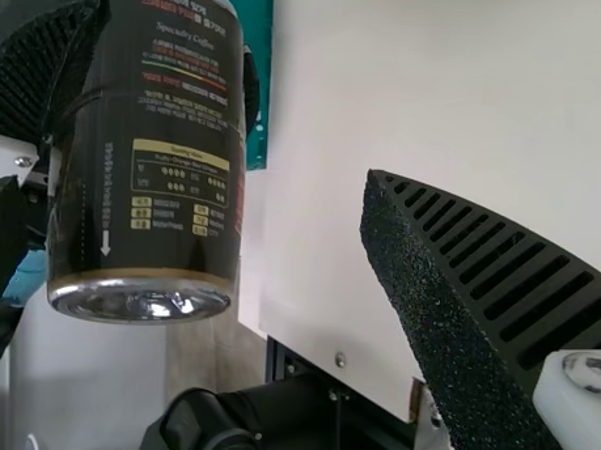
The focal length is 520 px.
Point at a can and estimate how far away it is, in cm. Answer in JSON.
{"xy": [148, 156], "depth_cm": 15.6}
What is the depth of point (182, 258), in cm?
15.0
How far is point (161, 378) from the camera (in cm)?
306.6
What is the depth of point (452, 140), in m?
0.374
